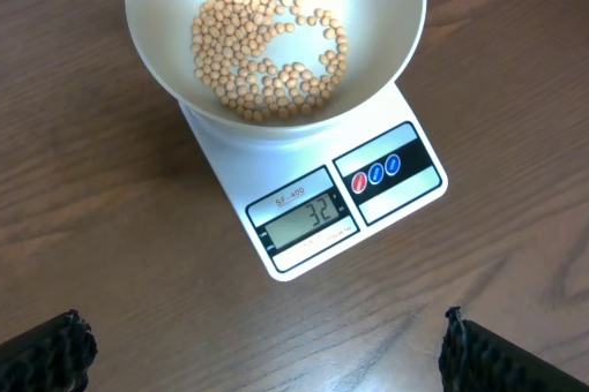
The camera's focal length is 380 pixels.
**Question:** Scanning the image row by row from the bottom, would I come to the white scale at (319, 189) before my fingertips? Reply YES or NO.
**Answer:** NO.

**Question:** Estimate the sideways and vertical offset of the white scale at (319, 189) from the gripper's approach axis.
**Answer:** Right: 0.036m, down: 0.036m.

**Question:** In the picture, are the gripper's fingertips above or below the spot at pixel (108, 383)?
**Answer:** Above.

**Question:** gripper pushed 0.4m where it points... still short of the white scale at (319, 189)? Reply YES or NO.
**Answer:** NO.

